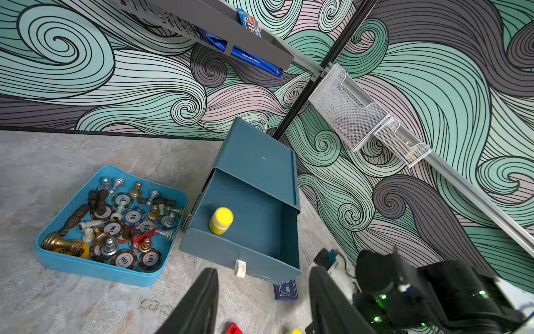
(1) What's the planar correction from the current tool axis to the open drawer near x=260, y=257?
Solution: left 0.2 in, then down 5.5 in
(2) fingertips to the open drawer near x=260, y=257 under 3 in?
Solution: no
